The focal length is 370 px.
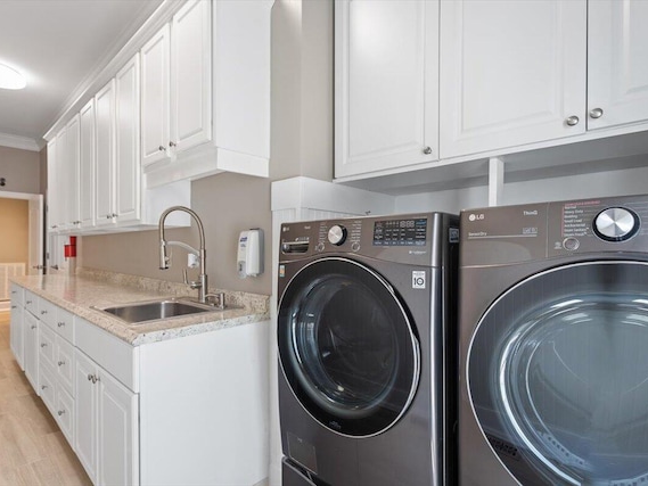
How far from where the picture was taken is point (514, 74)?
3.95ft

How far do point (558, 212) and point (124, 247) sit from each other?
340 centimetres

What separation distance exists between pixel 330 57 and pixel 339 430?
1580 mm

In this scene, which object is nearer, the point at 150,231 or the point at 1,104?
the point at 150,231

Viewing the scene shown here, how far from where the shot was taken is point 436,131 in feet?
4.54

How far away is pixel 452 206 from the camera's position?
1.81 m

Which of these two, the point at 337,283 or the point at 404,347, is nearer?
the point at 404,347

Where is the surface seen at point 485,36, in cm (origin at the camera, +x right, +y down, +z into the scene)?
(54, -69, 126)

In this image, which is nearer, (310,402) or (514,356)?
(514,356)

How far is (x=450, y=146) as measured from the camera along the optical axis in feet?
4.42

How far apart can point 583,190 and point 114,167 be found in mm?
2753

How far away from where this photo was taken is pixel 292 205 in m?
1.61

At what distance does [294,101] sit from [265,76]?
244mm

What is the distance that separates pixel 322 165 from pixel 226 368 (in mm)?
997

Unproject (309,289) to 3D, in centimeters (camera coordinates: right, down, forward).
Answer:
(-5, 16, 128)

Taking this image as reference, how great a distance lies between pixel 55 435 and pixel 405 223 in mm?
2588

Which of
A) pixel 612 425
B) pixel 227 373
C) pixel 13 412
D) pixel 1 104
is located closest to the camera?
pixel 612 425

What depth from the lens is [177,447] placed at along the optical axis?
143 cm

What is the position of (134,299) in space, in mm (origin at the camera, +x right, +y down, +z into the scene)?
(-1133, 341, 2204)

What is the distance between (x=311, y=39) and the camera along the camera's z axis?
167 centimetres

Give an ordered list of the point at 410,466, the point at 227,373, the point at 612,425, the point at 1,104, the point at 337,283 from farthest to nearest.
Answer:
the point at 1,104
the point at 227,373
the point at 337,283
the point at 410,466
the point at 612,425

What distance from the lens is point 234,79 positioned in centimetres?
169

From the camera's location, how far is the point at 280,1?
5.70ft
